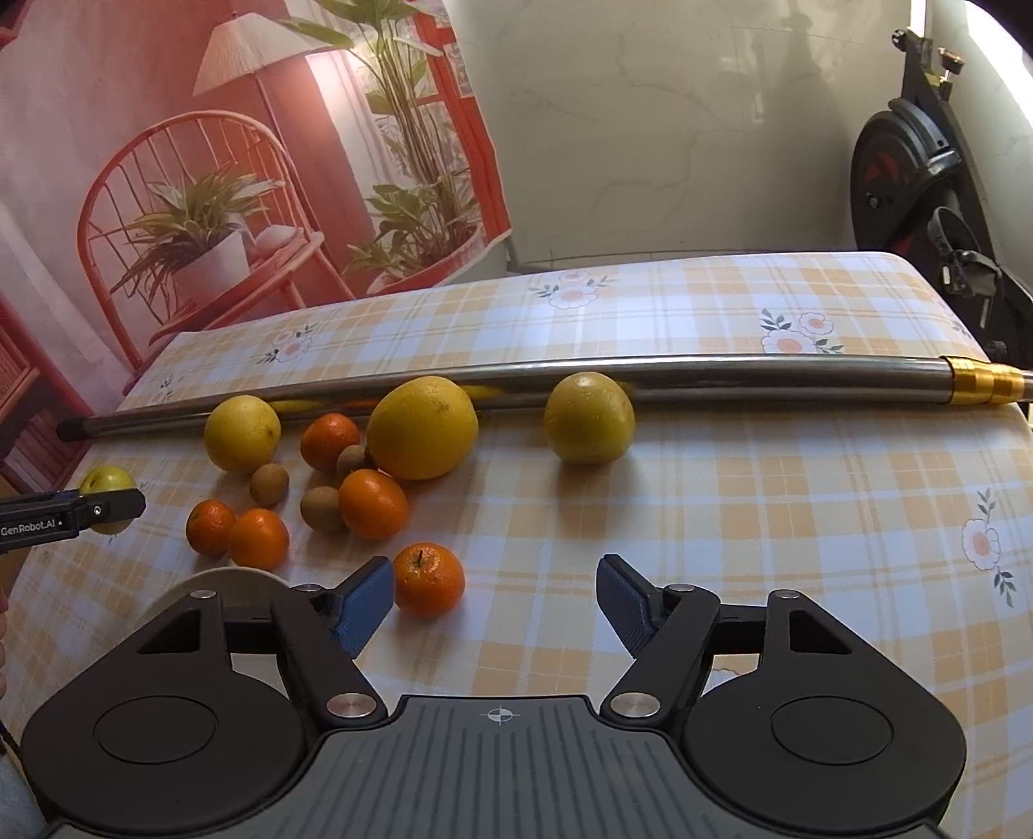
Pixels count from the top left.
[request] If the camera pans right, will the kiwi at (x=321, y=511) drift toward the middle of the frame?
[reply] No
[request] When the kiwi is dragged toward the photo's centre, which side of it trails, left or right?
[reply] Left
